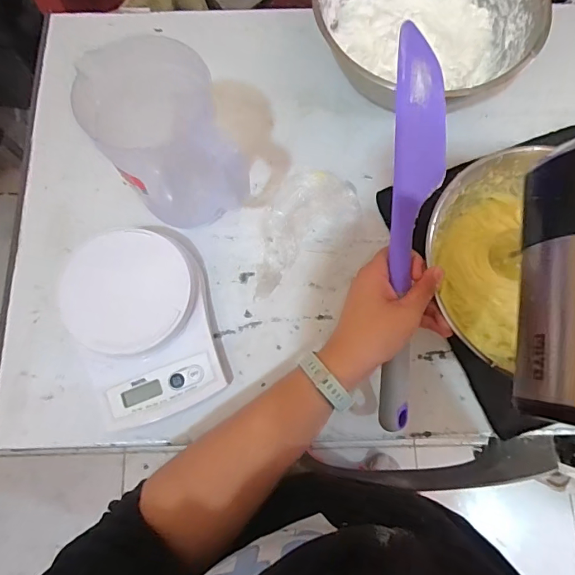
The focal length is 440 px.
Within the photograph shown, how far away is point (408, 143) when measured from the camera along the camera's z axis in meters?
0.347

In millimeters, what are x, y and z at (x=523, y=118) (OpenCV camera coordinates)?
(287, -205, 531)

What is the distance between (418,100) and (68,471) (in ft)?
4.320

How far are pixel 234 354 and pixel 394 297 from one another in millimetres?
183

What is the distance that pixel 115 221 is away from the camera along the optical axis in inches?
20.43

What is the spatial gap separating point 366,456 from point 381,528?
1052mm

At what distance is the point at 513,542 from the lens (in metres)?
1.208

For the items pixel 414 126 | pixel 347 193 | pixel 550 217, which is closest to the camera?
pixel 550 217

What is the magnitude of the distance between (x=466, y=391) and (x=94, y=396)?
37.7cm

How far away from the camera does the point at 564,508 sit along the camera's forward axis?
1.164 meters

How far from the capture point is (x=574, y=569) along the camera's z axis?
1123 millimetres

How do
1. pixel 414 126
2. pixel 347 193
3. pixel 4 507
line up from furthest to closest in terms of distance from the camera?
1. pixel 4 507
2. pixel 347 193
3. pixel 414 126

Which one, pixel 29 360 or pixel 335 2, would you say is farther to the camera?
pixel 335 2

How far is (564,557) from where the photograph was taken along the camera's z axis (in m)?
1.142

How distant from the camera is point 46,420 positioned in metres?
0.446

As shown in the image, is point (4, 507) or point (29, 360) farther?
point (4, 507)

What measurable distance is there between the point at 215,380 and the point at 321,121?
0.332 meters

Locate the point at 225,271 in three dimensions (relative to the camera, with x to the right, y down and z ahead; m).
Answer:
(-0.067, -0.017, 0.473)

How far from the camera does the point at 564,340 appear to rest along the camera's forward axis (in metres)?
0.286

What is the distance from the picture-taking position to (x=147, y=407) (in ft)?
1.394

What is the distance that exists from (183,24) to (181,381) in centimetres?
44.8

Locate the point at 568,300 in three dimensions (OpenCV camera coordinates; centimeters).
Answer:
(18.5, 0.8, 28.7)

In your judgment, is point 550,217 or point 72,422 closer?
point 550,217
